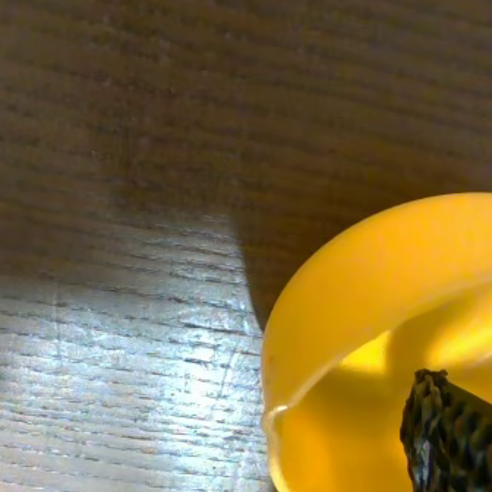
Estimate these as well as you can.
* **gripper lateral delta to the bright yellow scoop:** Right by 3.4 centimeters
* **Camera frame vertical offset sign from the gripper's centerline for the bright yellow scoop:** Up
